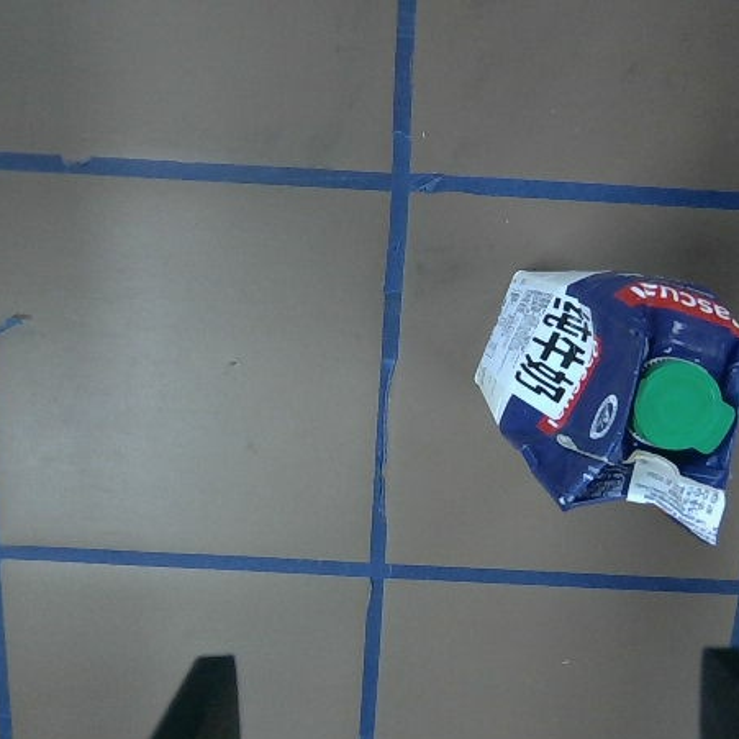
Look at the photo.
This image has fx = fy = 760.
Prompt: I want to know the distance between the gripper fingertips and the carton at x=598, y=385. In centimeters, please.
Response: 15.4 centimeters

